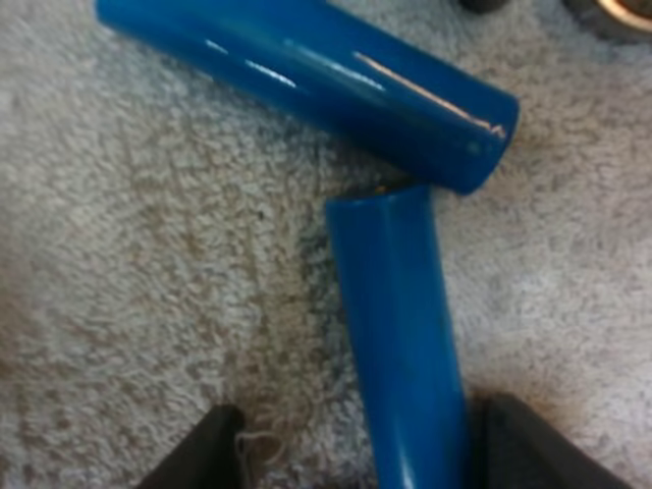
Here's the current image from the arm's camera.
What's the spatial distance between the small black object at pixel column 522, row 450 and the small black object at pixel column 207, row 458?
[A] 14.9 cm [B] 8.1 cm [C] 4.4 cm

[C]

